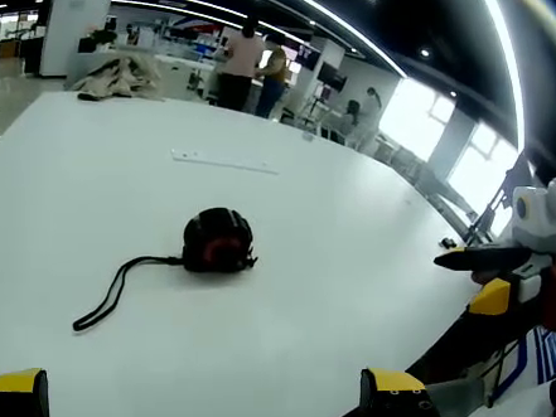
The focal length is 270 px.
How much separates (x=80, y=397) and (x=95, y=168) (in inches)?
16.46

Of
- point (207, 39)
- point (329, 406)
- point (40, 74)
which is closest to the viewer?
point (329, 406)

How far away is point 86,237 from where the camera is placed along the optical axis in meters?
0.293

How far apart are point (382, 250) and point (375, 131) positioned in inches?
156.94

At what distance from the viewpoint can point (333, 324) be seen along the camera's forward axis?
37.3 centimetres

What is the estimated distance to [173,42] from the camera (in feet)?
14.425

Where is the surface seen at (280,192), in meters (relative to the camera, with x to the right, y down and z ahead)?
(0.007, -0.040, 0.657)

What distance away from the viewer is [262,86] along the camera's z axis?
330.7 centimetres

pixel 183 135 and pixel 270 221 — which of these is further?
pixel 183 135

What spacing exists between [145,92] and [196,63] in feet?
8.794

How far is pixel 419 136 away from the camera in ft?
16.498

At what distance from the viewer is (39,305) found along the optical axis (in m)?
0.188

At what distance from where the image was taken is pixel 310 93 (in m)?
3.871

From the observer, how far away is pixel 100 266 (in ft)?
0.888

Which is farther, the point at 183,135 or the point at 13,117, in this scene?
the point at 13,117

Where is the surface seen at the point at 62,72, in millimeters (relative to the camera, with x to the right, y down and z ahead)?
(-3817, -2862, 3394)

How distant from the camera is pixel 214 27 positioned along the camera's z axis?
16.363ft

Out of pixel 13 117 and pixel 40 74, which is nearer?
pixel 13 117

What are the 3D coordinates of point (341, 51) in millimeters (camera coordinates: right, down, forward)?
(1784, -3931, 5767)

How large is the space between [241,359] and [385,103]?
6.434 m

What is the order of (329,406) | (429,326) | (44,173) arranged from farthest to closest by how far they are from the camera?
(429,326) → (44,173) → (329,406)

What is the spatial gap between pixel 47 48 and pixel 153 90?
490.7 centimetres

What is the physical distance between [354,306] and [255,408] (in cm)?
26.3
